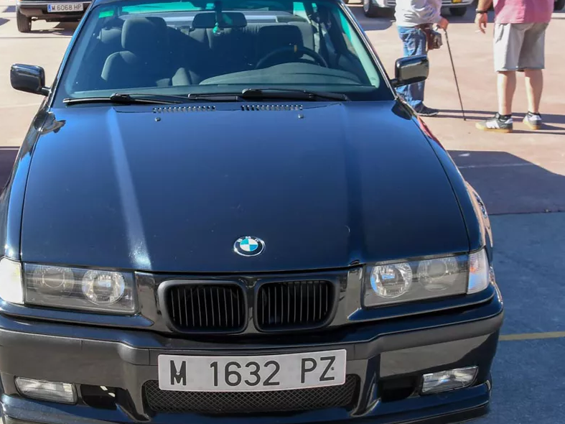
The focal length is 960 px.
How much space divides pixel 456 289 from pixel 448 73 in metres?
9.04

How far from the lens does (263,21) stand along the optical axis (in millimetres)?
4956

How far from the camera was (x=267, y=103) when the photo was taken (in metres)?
4.47

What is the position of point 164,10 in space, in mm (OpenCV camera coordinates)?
(-625, -1062, 5043)

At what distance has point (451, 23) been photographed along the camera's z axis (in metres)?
17.3

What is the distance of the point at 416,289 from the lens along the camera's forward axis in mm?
3372

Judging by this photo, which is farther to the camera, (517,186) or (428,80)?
(428,80)

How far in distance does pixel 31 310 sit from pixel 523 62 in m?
6.41

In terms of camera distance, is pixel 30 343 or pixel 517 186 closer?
pixel 30 343

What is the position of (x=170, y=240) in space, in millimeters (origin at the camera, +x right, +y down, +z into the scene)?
(-382, 97, 3267)

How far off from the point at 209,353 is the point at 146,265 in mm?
362

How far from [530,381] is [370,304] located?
127cm

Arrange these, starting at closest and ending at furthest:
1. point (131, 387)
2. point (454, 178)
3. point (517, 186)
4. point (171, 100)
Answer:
1. point (131, 387)
2. point (454, 178)
3. point (171, 100)
4. point (517, 186)

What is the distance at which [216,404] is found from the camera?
3.24m

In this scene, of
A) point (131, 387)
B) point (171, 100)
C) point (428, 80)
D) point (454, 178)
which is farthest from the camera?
point (428, 80)

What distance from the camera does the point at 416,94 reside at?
957 cm

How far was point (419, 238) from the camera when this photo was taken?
134 inches

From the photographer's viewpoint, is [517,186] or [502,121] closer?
[517,186]

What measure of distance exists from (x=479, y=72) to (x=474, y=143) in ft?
13.5

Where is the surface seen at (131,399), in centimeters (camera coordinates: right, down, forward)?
(-51, 63, 322)

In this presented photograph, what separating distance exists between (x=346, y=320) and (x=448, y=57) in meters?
10.7

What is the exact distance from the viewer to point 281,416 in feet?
10.8

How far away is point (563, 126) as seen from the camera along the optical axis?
9.11 meters
